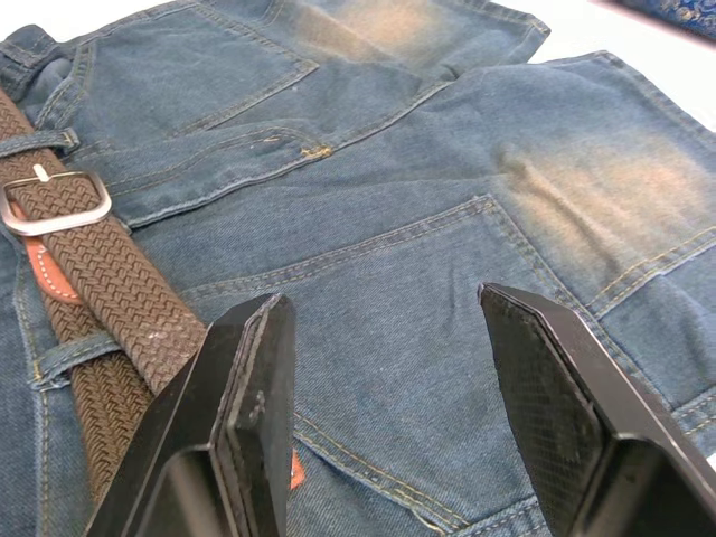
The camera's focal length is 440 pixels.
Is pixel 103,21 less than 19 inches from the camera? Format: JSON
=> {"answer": true}
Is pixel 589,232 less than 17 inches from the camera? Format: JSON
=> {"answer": true}
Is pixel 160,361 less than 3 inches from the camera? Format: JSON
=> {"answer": false}
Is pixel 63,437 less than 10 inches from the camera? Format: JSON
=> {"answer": true}
